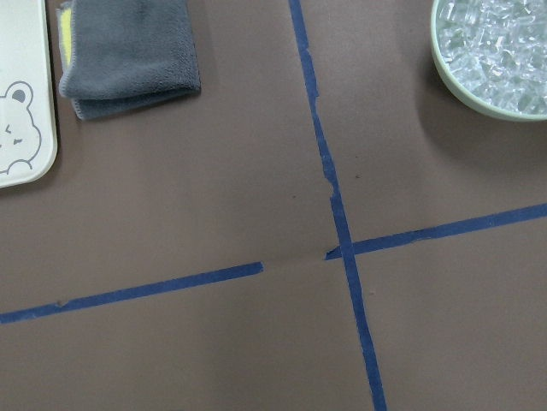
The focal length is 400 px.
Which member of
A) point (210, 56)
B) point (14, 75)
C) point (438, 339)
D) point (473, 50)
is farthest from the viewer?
point (14, 75)

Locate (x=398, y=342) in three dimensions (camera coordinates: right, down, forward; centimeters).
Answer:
(9.8, 11.0, 31.3)

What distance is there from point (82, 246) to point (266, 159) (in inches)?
7.44

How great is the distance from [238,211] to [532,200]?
23.4cm

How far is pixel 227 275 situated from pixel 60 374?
0.183 meters

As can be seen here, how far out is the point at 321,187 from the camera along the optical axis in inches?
13.11

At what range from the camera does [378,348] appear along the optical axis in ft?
1.035

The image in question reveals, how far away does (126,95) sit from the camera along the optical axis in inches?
13.80

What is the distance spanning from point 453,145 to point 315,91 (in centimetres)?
12.1

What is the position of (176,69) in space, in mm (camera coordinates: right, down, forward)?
(-86, -117, 346)

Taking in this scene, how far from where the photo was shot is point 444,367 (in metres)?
0.306

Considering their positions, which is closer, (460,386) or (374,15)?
(460,386)

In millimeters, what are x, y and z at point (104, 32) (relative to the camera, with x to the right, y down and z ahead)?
(-157, -158, 364)

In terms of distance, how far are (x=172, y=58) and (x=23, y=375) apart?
0.322m

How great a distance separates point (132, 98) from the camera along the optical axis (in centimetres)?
36.0

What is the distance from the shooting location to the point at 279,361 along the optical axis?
0.328 m

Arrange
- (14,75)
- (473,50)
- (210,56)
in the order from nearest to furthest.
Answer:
1. (473,50)
2. (210,56)
3. (14,75)

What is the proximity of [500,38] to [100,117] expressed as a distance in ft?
1.122

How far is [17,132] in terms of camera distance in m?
0.385

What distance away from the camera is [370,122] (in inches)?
13.01

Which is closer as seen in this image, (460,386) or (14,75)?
(460,386)

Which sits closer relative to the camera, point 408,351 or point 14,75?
point 408,351

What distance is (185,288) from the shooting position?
1.137 feet
